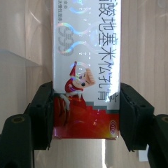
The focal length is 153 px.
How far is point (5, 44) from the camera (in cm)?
16.2
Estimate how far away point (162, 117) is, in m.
0.07
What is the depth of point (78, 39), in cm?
8.9
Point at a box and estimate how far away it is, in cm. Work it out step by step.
Location: (87, 52)
Edge pixels: (52, 69), (120, 69)
Apparent span = 120 - 52 = 68 px
Actual span: about 4.0 cm
Depth = focal length * actual span / apparent span = 153 * 4.0 / 68 = 9.0 cm
